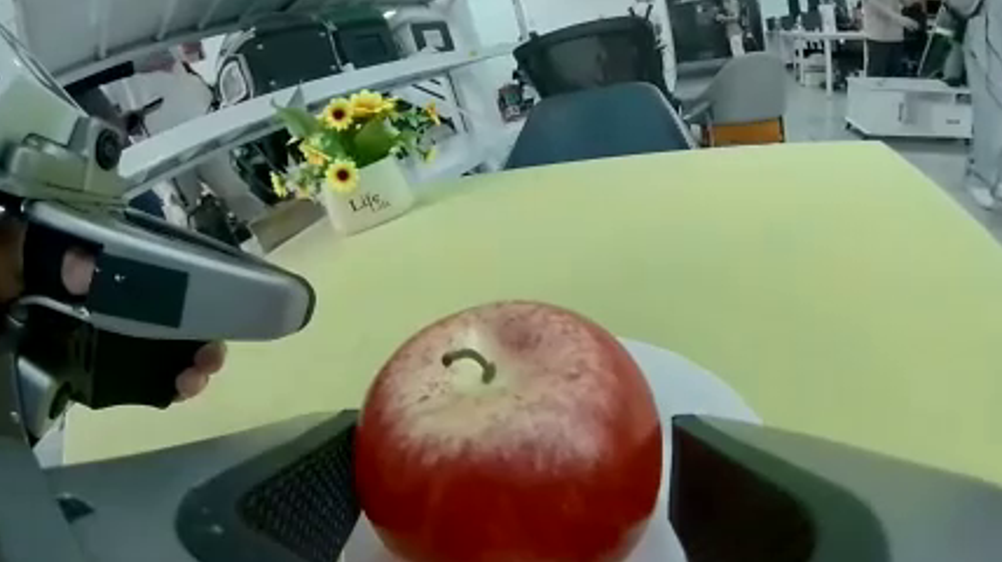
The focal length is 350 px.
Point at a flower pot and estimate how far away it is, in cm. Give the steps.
Location: (385, 193)
Opposite edges: (331, 216), (407, 179)
Apparent size = sqrt((407 - 331)**2 + (216 - 179)**2) = 85 px
Physical size ~ 11.2 cm
Distance from the camera = focal length * physical size / apparent size = 350 * 11.2 / 85 = 46.1 cm
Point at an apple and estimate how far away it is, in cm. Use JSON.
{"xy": [509, 434], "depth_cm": 5.7}
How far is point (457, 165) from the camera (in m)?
1.371
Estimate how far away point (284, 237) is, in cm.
84.3
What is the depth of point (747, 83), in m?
1.102
